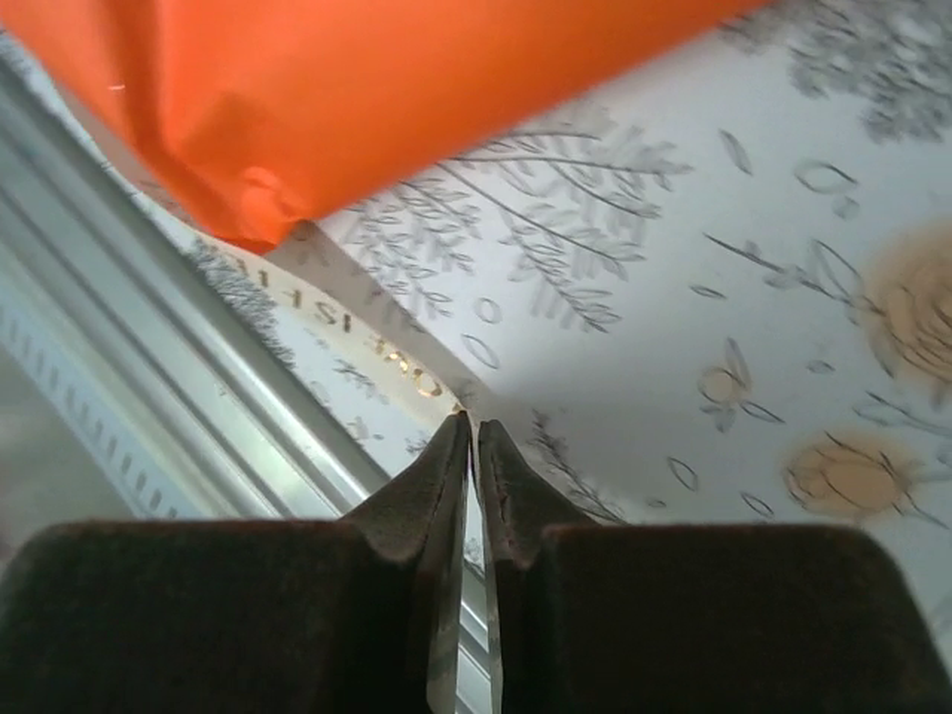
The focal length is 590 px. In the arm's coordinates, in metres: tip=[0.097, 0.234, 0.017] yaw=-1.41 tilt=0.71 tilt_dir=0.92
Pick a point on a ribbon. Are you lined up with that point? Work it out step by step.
Ribbon: pixel (372, 335)
Going straight down, the gripper lands at: (487, 417)
Error right in the picture: about -0.037 m
Error up in the picture: about 0.017 m
Picture right, in the arm's axes = (cos(yaw), sin(yaw)) = (cos(-1.41), sin(-1.41)) = (0.160, -0.987)
Picture up, in the arm's axes = (-sin(yaw), cos(yaw)) = (0.987, 0.160)
Move = error right * picture right + error up * picture up = -0.037 * (0.160, -0.987) + 0.017 * (0.987, 0.160) = (0.011, 0.039) m
Target = tip + move = (0.097, 0.234) + (0.011, 0.039) = (0.108, 0.273) m
Distance to move = sqrt(0.011^2 + 0.039^2) = 0.041 m
Lined up (within 0.02 m)? 0.041 >= 0.02, so no
